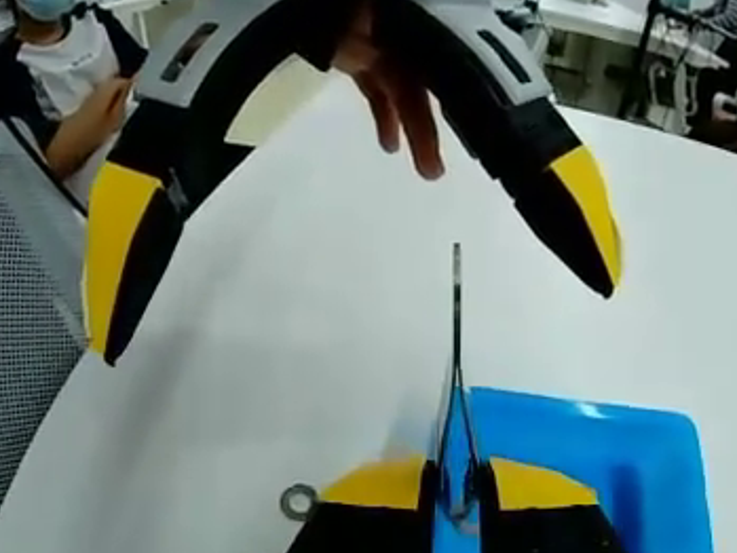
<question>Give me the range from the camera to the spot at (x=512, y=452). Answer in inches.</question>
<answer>8.0 inches</answer>
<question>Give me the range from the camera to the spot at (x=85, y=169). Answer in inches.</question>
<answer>28.0 inches</answer>
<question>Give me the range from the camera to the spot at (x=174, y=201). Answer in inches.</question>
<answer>4.4 inches</answer>
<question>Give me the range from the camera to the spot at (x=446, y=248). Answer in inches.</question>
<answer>13.3 inches</answer>
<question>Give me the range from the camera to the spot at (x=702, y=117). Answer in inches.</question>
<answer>64.3 inches</answer>
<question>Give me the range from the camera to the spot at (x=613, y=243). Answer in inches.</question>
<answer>5.0 inches</answer>
